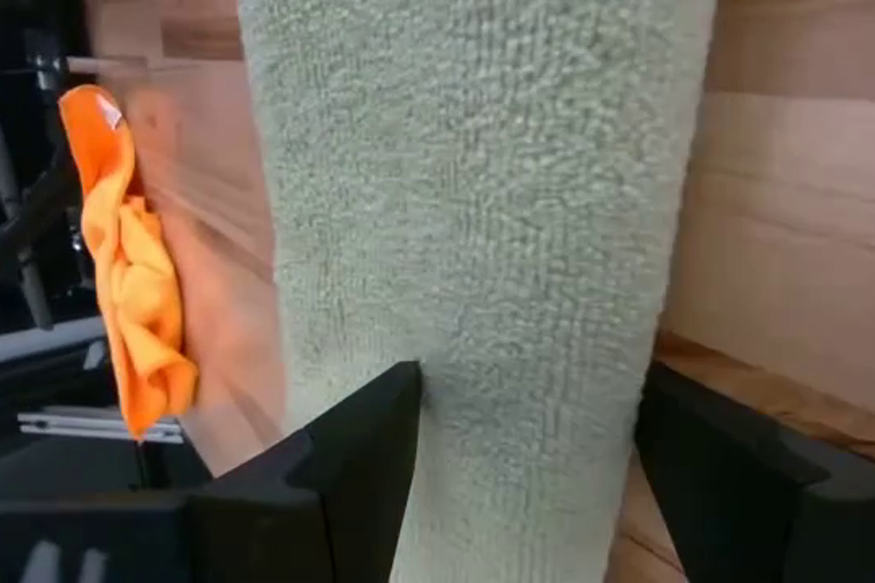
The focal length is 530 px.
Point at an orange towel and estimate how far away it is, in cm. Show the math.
Location: (138, 292)
Edges: (92, 87), (164, 413)
Size in the image = √((164 − 92)² + (413 − 87)²) = 334 px
Actual size ≈ 25.1 cm
Depth = focal length × actual size / size in the image = 530 × 25.1 / 334 = 39.8 cm
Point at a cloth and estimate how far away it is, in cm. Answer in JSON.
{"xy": [477, 122], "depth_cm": 9.9}
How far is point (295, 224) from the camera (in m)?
0.146
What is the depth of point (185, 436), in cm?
47.7
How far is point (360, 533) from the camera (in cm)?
6.9
